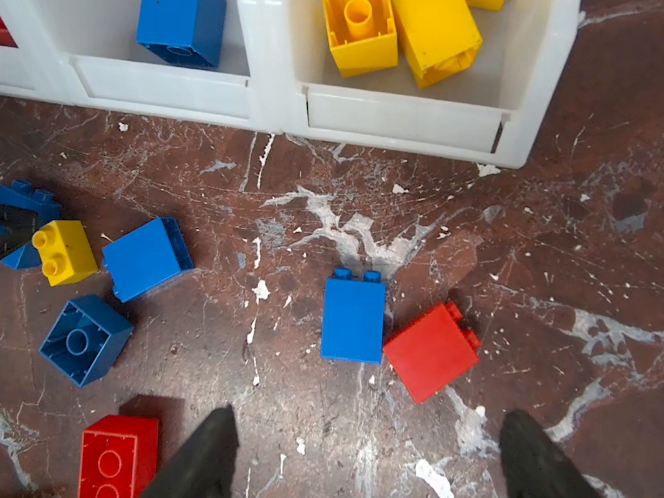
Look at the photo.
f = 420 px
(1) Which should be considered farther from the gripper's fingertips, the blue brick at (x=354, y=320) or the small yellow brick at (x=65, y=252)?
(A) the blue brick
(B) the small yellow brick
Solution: (B) the small yellow brick
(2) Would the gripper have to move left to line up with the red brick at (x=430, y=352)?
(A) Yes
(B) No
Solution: (B) No
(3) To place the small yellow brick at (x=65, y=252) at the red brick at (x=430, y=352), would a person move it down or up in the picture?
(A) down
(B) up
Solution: (A) down
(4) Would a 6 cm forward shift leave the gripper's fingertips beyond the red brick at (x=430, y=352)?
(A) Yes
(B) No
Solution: (B) No
